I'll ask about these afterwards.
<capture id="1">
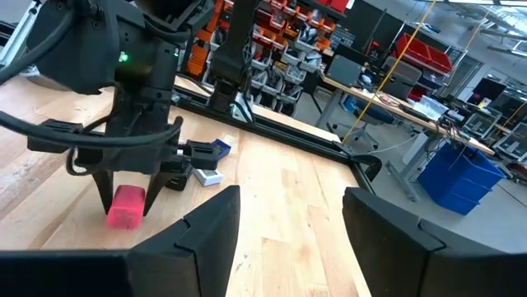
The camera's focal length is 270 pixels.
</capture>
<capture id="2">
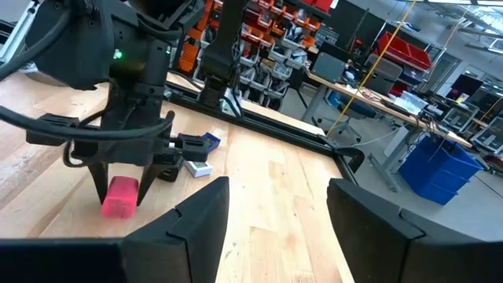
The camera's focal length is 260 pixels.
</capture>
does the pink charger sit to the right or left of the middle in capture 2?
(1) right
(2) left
(2)

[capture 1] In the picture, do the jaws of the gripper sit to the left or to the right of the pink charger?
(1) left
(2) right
(2)

